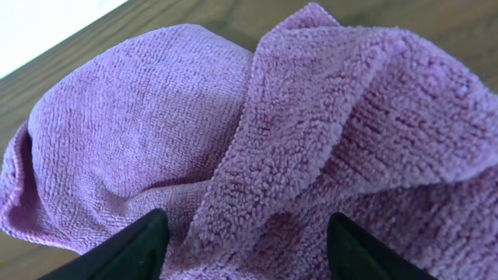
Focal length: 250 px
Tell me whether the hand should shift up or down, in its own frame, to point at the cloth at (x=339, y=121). up
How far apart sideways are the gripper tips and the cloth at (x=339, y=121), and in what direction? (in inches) right: 1.2
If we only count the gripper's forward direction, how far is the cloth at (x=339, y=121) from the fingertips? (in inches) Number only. 0.2
